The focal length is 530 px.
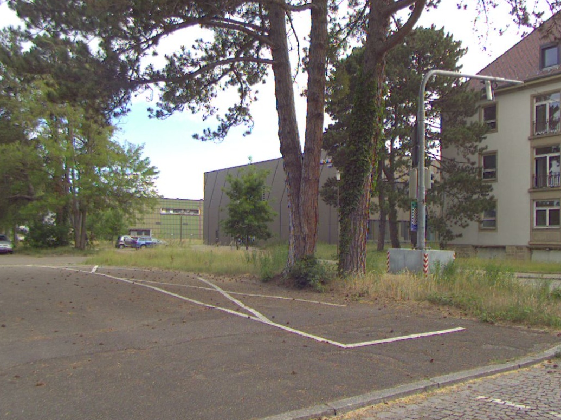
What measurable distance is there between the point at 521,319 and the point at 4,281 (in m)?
10.3

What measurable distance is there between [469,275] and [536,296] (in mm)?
3339

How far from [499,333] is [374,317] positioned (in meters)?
1.90

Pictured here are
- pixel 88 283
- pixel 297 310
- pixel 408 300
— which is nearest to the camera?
pixel 297 310

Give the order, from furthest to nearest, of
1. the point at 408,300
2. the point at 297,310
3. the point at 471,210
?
the point at 471,210 → the point at 408,300 → the point at 297,310

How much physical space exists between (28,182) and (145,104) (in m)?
32.5

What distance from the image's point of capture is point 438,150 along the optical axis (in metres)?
44.2

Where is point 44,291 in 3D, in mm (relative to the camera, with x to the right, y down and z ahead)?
(-4669, 1560, 10208)

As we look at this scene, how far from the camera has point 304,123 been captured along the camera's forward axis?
45.6 ft

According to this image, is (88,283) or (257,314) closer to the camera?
(257,314)

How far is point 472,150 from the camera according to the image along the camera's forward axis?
41.8 meters

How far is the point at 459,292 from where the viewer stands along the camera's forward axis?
10991 millimetres

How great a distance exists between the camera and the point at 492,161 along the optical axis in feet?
132

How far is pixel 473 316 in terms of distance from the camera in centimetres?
910

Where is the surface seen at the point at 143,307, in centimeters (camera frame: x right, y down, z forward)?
(-243, 165, 925)

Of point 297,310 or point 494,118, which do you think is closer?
point 297,310

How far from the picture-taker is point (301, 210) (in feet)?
46.6

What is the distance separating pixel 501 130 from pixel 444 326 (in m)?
35.2

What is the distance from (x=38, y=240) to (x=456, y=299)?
3641 centimetres

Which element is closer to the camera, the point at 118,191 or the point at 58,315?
the point at 58,315

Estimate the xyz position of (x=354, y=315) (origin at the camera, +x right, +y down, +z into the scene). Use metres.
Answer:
(1.24, 1.71, 9.06)

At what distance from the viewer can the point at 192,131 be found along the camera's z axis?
19.3 metres

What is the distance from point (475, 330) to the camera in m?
8.04
